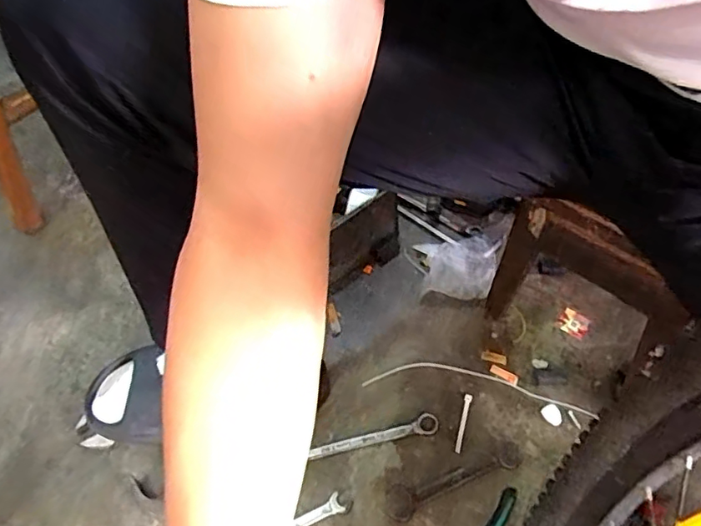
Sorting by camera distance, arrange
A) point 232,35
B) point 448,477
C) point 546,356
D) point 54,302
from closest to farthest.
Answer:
point 232,35
point 448,477
point 546,356
point 54,302

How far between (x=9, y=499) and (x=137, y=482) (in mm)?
151

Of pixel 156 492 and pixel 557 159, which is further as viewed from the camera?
pixel 156 492

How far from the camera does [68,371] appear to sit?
73.0 cm

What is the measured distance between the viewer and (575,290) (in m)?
0.747

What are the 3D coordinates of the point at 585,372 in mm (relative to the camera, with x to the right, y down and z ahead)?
(294, 137, 679)

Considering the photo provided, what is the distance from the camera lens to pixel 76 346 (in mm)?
751

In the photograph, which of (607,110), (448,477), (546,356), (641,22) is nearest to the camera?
(641,22)

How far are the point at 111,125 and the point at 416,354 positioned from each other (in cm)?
51.1

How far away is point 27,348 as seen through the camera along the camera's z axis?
2.481 ft

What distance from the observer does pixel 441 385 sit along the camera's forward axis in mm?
692

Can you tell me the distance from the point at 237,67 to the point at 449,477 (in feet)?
1.694

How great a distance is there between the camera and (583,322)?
723 millimetres

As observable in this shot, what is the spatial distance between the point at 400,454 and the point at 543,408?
180mm

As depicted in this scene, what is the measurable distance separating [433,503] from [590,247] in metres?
0.321

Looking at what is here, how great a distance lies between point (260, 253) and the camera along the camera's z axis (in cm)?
29.4

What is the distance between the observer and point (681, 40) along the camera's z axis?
0.984 feet

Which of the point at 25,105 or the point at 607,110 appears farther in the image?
the point at 25,105

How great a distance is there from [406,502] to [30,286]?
0.633 meters

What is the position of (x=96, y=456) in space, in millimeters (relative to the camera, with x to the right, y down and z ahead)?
(-306, 233, 653)

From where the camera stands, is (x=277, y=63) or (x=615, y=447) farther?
(x=615, y=447)

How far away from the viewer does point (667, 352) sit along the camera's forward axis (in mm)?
355

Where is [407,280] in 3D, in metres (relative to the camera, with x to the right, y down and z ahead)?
(0.083, 0.026, 0.791)
